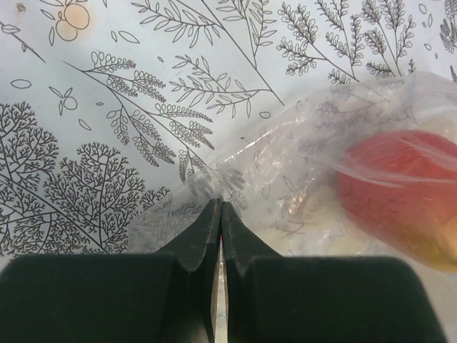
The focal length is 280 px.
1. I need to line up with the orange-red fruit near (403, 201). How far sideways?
right: 0.080 metres
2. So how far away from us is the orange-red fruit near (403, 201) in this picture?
0.120 metres
